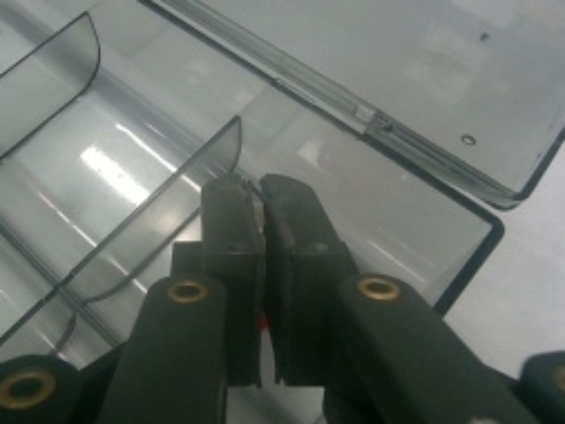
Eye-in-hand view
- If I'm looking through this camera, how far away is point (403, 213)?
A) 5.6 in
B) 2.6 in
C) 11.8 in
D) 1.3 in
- A) 5.6 in
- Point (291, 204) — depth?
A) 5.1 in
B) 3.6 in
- B) 3.6 in
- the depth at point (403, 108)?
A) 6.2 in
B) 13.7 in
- A) 6.2 in
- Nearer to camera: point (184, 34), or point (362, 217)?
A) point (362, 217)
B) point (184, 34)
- A) point (362, 217)
